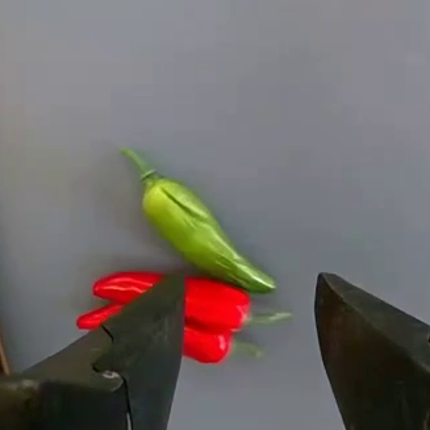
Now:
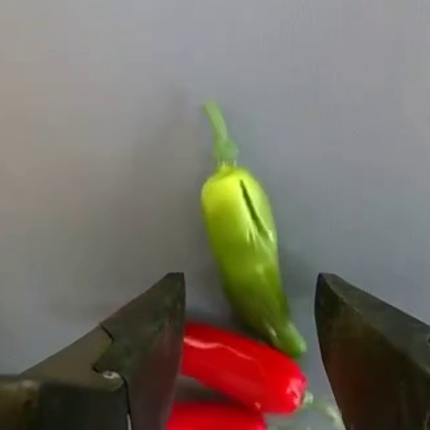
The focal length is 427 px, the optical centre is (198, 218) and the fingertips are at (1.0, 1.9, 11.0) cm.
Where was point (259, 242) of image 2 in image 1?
[198, 224]
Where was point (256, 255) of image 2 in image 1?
[198, 233]
